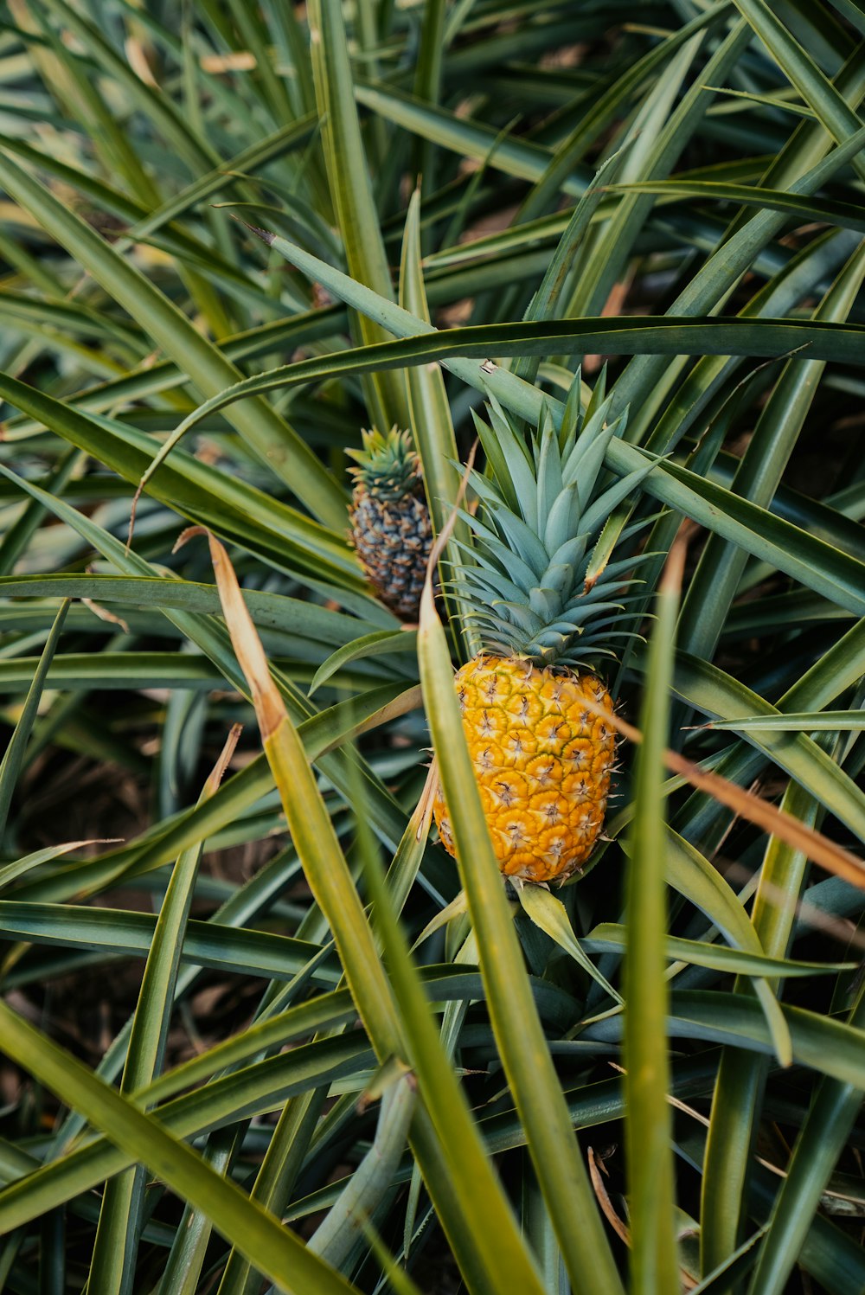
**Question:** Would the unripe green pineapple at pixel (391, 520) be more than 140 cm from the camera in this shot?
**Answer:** Nope

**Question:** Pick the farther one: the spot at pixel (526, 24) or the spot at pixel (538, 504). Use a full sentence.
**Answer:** Of the spot at pixel (526, 24) and the spot at pixel (538, 504), the more remote from the camera is the spot at pixel (526, 24).

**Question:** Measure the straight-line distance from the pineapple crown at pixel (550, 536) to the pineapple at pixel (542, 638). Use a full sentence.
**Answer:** Measured point to point, the pineapple crown at pixel (550, 536) and the pineapple at pixel (542, 638) are 5.8 cm apart.

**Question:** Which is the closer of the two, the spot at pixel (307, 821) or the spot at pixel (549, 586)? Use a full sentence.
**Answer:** The nearer to the camera, of the spot at pixel (307, 821) and the spot at pixel (549, 586), is the spot at pixel (307, 821).

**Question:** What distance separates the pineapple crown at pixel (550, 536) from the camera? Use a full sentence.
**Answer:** The camera is separated from the pineapple crown at pixel (550, 536) by 55.4 cm.

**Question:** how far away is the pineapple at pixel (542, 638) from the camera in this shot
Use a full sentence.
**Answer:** In this image, the depth of the pineapple at pixel (542, 638) is roughly 56.9 cm.

